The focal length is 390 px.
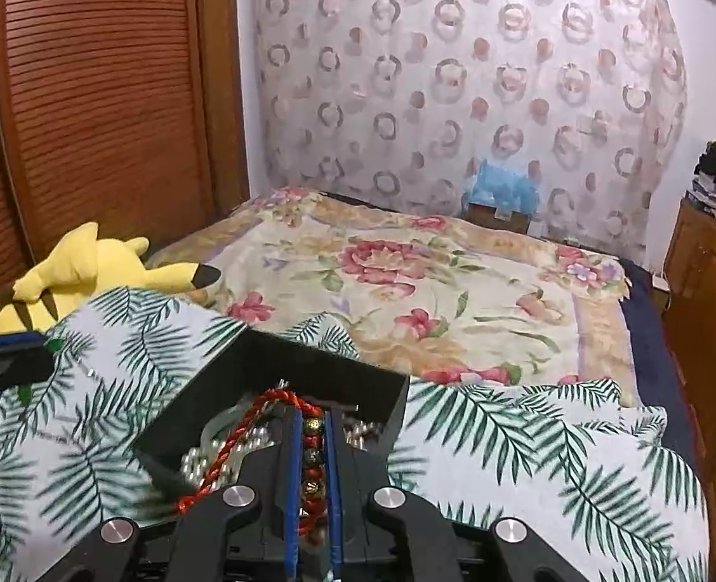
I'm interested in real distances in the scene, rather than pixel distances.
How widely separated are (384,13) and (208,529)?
215.3cm

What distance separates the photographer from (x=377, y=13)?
163.6 cm

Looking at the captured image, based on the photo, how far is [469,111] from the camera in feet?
5.779

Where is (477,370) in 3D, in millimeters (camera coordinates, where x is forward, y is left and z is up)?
(721, -232, -150)

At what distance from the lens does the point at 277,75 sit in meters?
1.979

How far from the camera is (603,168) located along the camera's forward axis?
1.588 meters

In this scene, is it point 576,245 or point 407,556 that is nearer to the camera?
point 407,556

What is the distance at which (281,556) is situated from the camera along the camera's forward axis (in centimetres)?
6.2

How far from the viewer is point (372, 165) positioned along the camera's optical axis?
2.077m

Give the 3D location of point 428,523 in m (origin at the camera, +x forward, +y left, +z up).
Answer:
(0.069, -0.016, -0.047)

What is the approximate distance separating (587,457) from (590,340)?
2.322 feet

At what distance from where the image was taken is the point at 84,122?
0.784m

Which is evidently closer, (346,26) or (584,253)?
(584,253)

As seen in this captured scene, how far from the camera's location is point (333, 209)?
1432 mm

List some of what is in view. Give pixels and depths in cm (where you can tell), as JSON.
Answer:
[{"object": "black open box", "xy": [213, 396], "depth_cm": 25.4}, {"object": "yellow plush toy", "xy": [80, 276], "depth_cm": 59.5}, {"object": "red cord bracelet", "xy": [226, 450]}]

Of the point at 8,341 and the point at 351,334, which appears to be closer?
the point at 8,341

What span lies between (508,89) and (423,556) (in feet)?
6.648

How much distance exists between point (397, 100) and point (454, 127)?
0.321 meters
